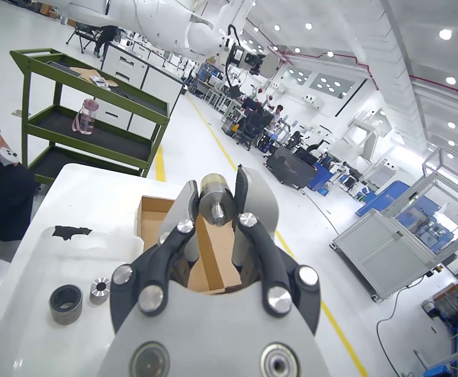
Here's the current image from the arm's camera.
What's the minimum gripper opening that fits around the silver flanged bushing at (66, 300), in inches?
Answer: Approx. 2.0 in.
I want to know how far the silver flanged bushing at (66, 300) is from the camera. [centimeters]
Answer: Approx. 30.3 cm.
